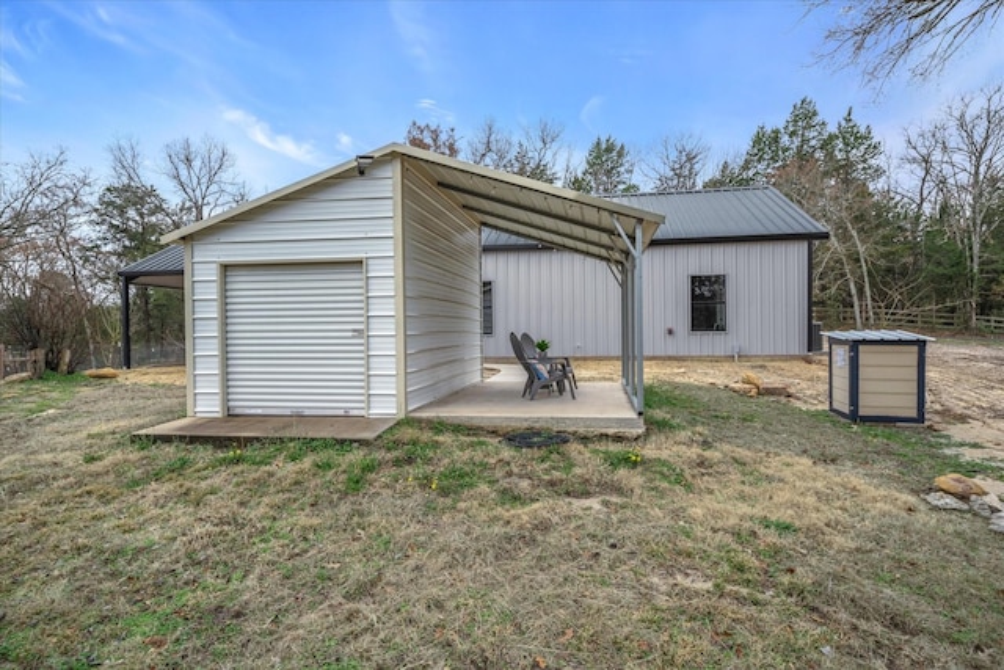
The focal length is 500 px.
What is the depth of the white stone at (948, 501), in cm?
320.5
